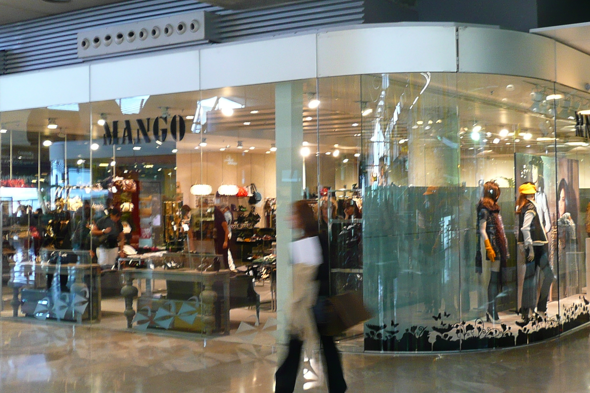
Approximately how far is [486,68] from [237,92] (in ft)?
10.1

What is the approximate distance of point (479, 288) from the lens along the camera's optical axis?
8709 millimetres

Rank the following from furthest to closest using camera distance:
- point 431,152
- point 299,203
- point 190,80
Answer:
point 190,80
point 431,152
point 299,203

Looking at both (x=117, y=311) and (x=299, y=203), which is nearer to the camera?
(x=299, y=203)

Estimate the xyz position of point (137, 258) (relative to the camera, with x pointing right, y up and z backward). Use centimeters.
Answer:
(-205, -81, -1101)

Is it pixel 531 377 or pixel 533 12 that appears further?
pixel 533 12

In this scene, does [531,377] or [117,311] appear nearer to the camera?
[531,377]

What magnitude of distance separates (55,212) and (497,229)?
6629mm

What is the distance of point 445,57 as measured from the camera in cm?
848

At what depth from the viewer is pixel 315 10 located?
9.63m

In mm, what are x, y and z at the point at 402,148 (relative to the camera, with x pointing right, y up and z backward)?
(1165, 523, -8676)

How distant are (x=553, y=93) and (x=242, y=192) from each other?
3911 mm

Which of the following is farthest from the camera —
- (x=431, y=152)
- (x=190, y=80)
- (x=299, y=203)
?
(x=190, y=80)

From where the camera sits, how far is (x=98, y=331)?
1120cm

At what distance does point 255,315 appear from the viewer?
1021cm

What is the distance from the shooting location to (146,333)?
10876mm

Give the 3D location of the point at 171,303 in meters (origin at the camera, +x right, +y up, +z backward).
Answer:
(-1.57, -1.37, -10.69)

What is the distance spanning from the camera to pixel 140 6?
37.2 feet

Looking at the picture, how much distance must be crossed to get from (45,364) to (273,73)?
4005mm

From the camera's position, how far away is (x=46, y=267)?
12.4 meters

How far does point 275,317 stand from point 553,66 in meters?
4.47

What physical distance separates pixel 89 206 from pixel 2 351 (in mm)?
2519

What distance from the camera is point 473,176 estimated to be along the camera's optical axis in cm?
872
